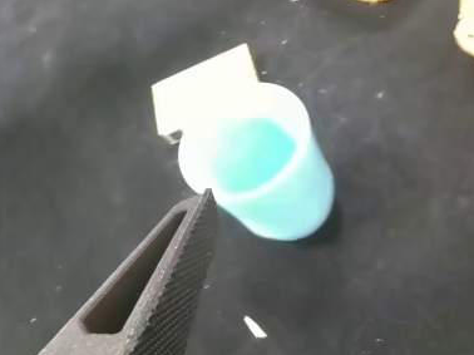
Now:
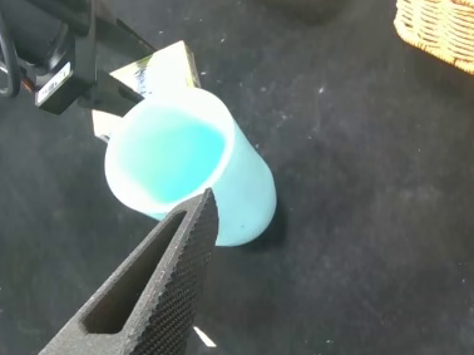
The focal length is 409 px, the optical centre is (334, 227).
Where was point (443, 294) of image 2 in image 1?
out of view
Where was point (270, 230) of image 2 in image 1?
[325, 227]
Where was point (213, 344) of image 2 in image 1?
[264, 334]
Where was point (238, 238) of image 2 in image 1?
[295, 233]
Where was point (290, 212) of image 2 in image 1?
[345, 211]
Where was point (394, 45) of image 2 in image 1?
[454, 55]
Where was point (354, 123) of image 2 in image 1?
[412, 128]
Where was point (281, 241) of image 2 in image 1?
[335, 239]
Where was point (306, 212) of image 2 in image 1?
[361, 212]
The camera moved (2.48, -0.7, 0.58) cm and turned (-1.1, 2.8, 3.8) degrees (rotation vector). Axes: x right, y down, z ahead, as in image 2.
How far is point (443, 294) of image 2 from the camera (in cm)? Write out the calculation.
In image 1: out of view, so can't triangulate
Depth by eye ≈ 25.9 cm
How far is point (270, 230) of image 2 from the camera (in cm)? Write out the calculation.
In image 1: (325, 227)
Lens distortion: small
Without the rotation = (325, 227) rotated by (1.1, -2.8, -3.8) degrees = (305, 220)
Parallax in x = 305 - 270 = 35 px
Pixels from centre = 305 - 334 = -29 px
Depth = (focal length * move right - pixels from centre * move ahead) / parallax = (409 * 2.48 - (-29) * 0.58) / 35 = (1014.32 - (-16.82)) / 35 = 1031.14 / 35 = 29.5 cm
